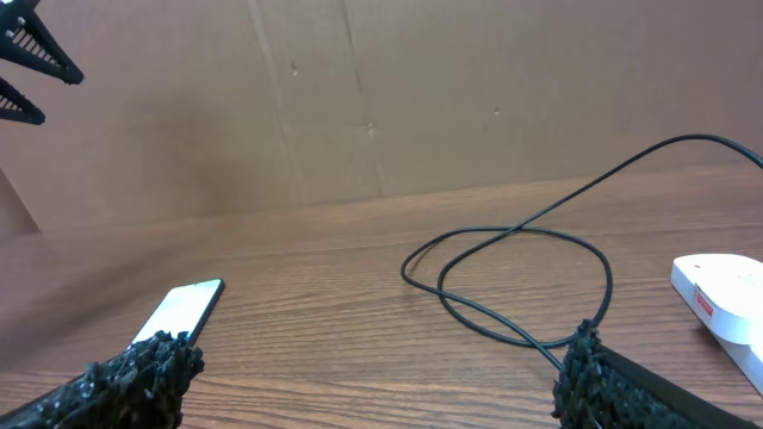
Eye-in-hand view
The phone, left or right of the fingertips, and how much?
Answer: left: 23.1cm
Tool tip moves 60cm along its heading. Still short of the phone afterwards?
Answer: no
